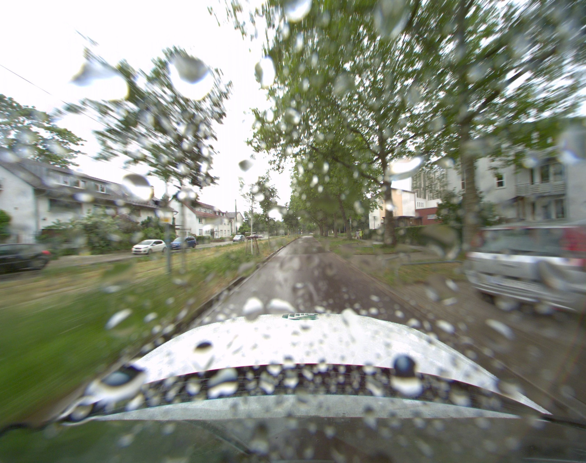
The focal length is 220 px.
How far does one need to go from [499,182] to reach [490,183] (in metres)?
2.96

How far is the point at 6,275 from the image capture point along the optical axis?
37.7 ft

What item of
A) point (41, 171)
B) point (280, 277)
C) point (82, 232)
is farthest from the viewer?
point (41, 171)

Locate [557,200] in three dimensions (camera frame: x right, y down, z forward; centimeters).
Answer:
(2365, -267, 1993)

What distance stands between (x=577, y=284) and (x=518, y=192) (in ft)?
69.5

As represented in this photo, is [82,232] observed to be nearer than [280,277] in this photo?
No

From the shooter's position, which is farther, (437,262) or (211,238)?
(211,238)

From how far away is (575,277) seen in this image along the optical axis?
284cm

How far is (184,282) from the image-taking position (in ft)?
18.6

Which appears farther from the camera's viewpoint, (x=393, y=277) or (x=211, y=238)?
(x=211, y=238)

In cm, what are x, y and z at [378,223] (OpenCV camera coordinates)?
(2809, -225, 7557)

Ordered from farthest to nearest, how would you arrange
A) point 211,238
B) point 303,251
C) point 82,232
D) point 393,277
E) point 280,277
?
point 211,238 > point 82,232 > point 303,251 > point 280,277 > point 393,277

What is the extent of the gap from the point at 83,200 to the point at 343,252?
96.8 feet

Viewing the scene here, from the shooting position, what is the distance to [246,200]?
13360 mm

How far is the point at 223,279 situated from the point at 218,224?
58496 millimetres

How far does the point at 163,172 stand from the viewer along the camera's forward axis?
4643mm

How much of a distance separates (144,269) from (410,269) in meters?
11.6

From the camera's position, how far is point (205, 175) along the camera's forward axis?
587cm

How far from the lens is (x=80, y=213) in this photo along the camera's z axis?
24386mm

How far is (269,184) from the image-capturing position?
1935cm

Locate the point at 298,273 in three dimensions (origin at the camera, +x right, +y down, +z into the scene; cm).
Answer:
(7, 159, 821)

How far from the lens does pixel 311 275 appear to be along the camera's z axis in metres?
7.69

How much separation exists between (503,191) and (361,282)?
2208 cm
